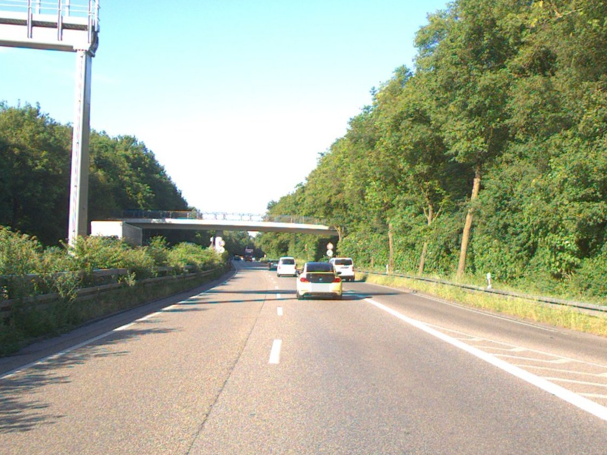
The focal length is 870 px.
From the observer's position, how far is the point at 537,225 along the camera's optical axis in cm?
3133

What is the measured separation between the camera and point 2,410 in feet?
29.3

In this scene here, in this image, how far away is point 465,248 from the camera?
156 feet

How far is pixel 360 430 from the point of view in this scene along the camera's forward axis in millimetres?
7930

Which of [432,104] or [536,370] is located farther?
[432,104]

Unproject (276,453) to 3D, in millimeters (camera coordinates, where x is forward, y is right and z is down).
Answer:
(6929, -216, 1730)

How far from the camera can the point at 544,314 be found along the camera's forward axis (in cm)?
2537

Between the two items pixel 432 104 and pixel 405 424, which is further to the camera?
pixel 432 104

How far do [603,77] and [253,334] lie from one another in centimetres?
1705

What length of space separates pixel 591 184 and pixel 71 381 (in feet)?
69.5

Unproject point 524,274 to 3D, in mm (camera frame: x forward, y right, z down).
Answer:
(36564, 9426, 1901)

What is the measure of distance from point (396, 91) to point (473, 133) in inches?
276

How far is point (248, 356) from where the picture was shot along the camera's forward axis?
14.2 meters

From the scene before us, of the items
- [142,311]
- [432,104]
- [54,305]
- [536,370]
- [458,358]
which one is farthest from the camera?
[432,104]

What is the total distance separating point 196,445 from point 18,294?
993 centimetres

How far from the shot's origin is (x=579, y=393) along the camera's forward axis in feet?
33.3

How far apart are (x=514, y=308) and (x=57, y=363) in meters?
18.3

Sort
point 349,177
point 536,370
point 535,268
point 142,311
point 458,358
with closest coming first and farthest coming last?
1. point 536,370
2. point 458,358
3. point 142,311
4. point 535,268
5. point 349,177

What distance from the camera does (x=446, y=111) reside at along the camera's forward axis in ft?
152

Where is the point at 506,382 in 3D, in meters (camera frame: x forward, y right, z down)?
(11.08, 2.62, 1.92)

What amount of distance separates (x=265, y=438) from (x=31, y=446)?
1936mm

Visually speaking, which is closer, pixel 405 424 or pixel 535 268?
pixel 405 424

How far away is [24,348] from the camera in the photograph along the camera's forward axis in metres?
15.4
